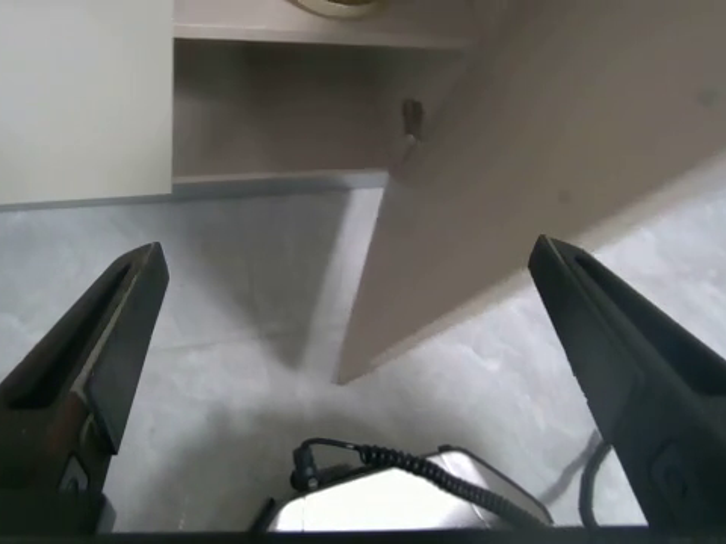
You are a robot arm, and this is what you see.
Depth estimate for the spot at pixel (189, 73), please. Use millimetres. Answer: That's 798 millimetres.
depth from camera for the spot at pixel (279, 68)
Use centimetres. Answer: Somewhere near 87.1 centimetres.
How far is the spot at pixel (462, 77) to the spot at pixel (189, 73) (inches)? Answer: About 17.4 inches apart.
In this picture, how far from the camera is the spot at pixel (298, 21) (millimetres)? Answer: Estimated at 534 millimetres.
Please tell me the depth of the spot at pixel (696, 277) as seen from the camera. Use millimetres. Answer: The spot at pixel (696, 277) sits about 1251 millimetres away.
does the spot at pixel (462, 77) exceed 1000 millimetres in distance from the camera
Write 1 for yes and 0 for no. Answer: 0
